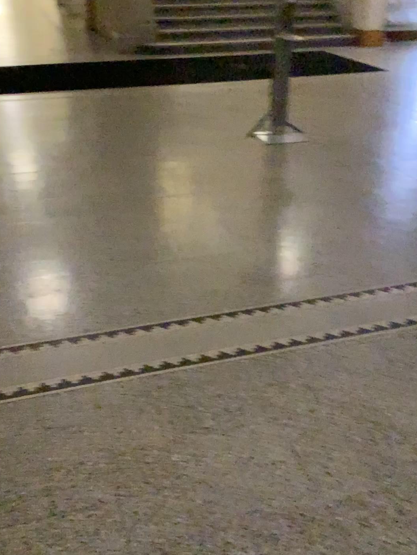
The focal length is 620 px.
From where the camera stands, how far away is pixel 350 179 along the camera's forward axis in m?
4.54

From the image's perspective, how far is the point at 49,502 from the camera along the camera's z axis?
1.88 m

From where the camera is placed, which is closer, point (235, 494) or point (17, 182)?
point (235, 494)

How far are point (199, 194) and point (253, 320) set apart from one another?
66.2 inches

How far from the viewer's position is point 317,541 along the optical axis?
1753 millimetres

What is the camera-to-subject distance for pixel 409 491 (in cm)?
192

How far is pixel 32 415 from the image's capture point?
2.25 metres

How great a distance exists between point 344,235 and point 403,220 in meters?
0.47

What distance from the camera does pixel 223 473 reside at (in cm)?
200

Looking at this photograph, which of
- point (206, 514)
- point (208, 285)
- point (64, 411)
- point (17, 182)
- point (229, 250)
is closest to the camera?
point (206, 514)

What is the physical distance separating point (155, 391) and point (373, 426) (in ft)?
2.68

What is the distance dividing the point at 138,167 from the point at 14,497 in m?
3.31

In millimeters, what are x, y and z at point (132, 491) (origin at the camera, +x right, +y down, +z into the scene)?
(-238, 668, 1926)

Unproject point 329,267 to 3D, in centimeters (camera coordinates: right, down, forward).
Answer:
(65, -5, 334)

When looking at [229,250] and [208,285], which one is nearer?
[208,285]

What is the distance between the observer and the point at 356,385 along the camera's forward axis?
2.41 m

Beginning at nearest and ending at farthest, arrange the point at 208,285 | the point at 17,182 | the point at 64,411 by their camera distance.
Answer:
the point at 64,411, the point at 208,285, the point at 17,182

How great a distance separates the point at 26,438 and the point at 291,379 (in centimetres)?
101

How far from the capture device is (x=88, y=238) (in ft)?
12.1

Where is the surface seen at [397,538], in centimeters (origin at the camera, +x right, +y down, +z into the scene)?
(54, 75, 176)

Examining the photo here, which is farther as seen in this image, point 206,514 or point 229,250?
point 229,250

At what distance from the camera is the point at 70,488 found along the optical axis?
1.94 meters

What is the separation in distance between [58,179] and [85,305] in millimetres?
1926
